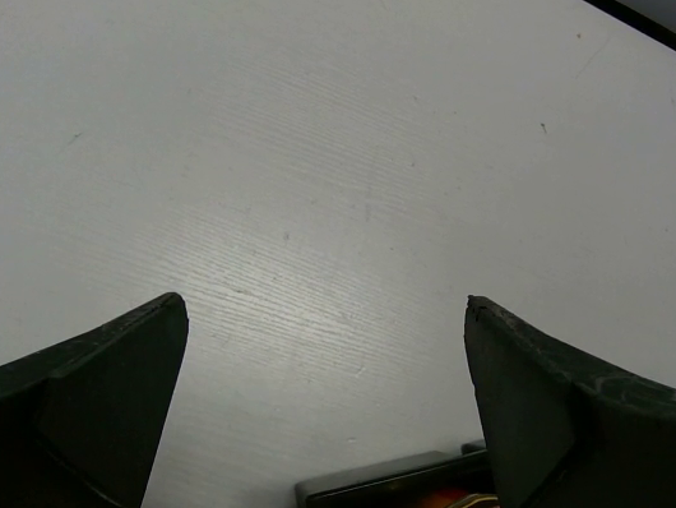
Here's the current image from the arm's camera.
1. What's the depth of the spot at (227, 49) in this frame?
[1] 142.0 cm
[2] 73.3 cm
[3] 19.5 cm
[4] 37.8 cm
4
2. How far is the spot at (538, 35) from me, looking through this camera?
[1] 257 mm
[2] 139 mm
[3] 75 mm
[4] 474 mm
4
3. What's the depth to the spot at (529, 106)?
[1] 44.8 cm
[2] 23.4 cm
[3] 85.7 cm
1
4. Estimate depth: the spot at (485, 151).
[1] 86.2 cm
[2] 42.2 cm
2
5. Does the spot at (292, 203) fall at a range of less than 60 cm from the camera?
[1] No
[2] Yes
2
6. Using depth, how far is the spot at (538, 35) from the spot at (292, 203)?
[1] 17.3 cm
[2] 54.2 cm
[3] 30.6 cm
3
